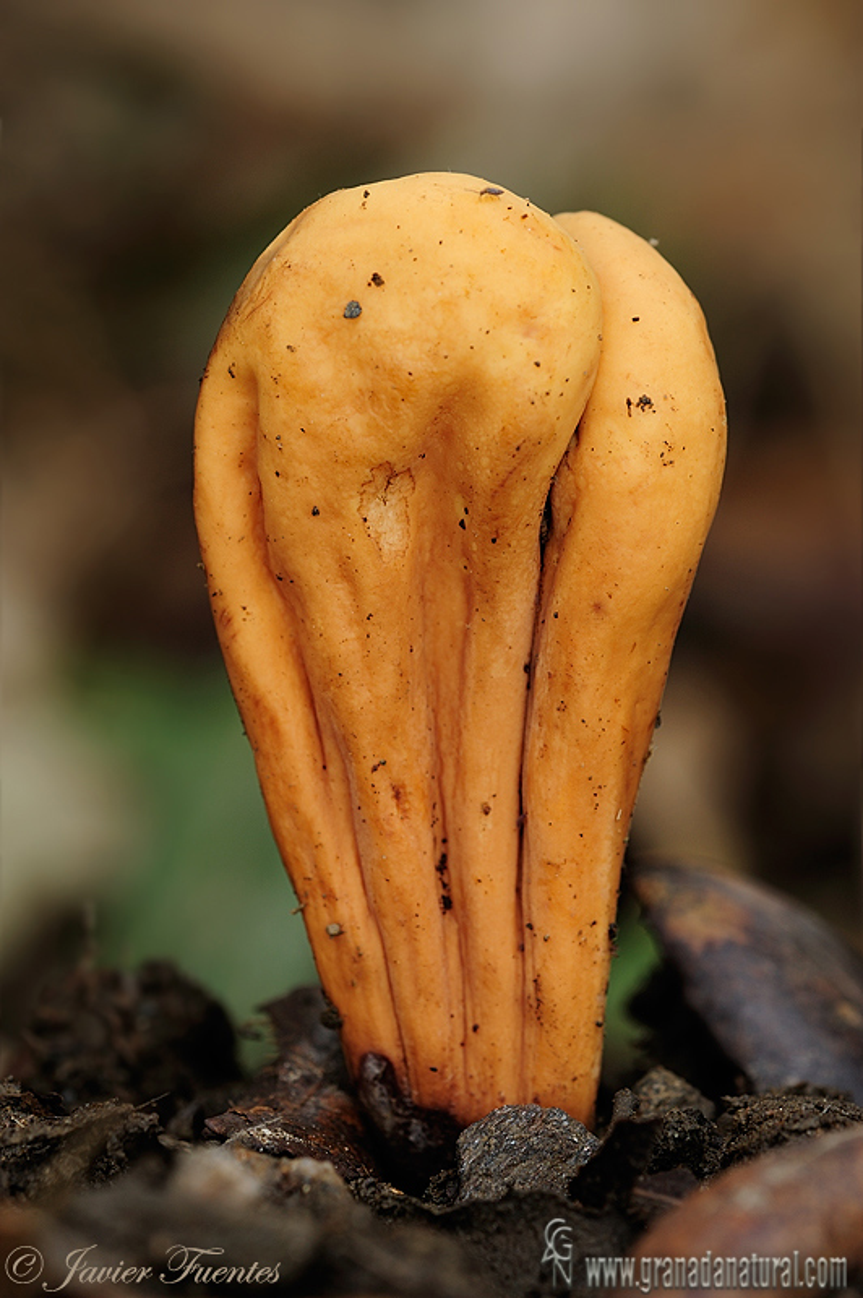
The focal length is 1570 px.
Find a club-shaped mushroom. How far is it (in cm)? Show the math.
Position in the image: (455, 602)
Edge pixels: (448, 174), (461, 1121)
Apparent span = √((461 - 448)² + (1121 - 174)²) = 947 px
Actual span ≈ 9.0 cm
Distance from the camera = focal length × actual span / apparent span = 1570 × 9.0 / 947 = 14.9 cm
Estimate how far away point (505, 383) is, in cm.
13.7
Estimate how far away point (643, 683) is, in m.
0.15
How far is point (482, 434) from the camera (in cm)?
14.0
